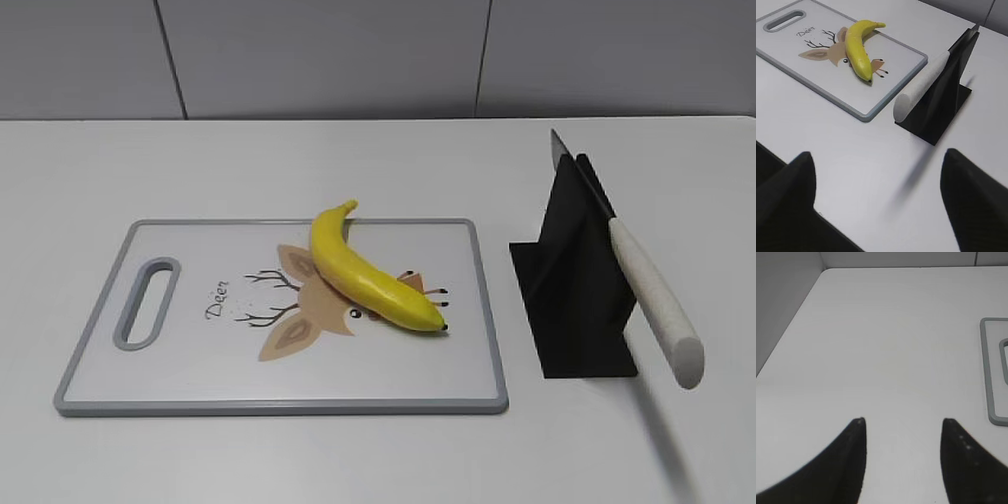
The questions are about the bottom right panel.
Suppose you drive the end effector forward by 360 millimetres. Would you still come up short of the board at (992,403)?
nope
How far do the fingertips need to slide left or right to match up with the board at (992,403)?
133 millimetres right
